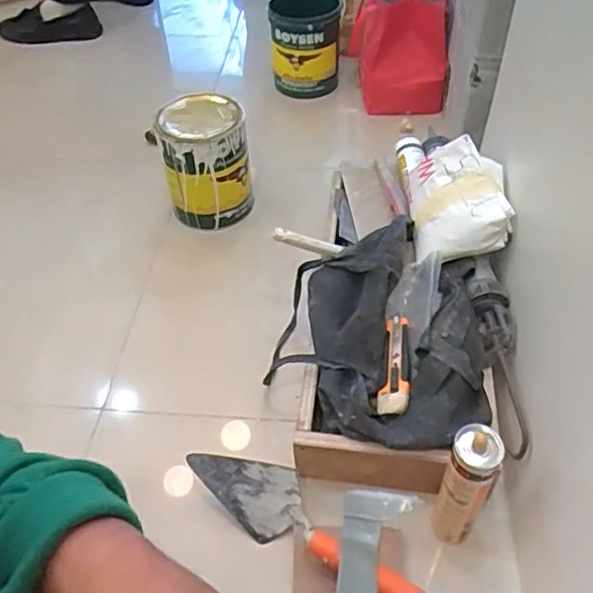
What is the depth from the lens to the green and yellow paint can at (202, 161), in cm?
116.2
